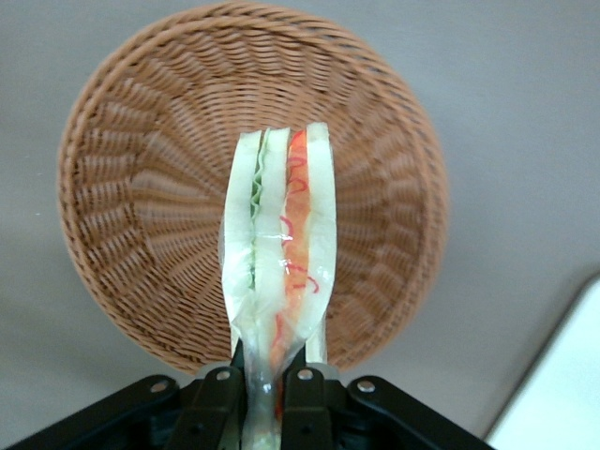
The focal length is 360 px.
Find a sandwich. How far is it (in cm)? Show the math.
Location: (280, 253)
Endpoints: (222, 288), (333, 285)
Apparent size = √((333 − 222)² + (288 − 285)²) = 111 px
Real size ≈ 4.1 cm
Depth = focal length × real size ÷ apparent size = 360 × 4.1 ÷ 111 = 13.3 cm
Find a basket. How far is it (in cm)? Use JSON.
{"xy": [131, 187], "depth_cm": 31.3}
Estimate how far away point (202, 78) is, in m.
0.281
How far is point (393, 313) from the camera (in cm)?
28.2
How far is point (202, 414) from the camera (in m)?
0.091
